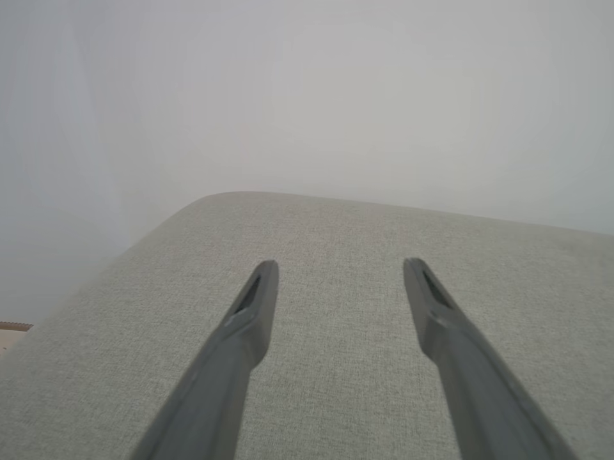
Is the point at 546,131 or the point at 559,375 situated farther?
the point at 546,131

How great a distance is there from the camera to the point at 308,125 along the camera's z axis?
60.5 cm

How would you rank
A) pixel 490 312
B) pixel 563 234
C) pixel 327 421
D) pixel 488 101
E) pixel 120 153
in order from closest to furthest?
pixel 327 421 → pixel 490 312 → pixel 563 234 → pixel 488 101 → pixel 120 153

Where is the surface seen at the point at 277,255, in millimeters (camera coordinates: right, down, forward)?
(-32, 28, 358)

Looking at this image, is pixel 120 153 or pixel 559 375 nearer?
pixel 559 375

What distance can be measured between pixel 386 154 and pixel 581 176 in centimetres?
38.9

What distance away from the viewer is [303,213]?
452mm

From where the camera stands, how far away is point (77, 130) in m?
0.680

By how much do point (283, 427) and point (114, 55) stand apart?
2.285 feet

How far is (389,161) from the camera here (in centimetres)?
60.8

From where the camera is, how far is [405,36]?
49.7cm

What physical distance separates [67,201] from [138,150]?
0.224m

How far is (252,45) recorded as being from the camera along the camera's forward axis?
21.75 inches

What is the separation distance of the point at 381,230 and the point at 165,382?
279 mm

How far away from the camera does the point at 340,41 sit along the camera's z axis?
0.520m

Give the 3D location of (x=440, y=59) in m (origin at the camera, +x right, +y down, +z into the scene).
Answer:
(0.228, -0.293, 0.504)

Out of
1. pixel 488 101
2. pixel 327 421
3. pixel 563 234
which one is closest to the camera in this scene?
pixel 327 421

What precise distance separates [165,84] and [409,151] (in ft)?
1.591

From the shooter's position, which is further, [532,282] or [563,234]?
[563,234]

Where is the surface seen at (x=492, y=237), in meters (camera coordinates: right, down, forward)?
(0.242, 0.011, 0.384)

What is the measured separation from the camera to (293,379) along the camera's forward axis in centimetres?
23.0

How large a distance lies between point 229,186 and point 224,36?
0.934ft

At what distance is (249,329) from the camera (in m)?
0.081
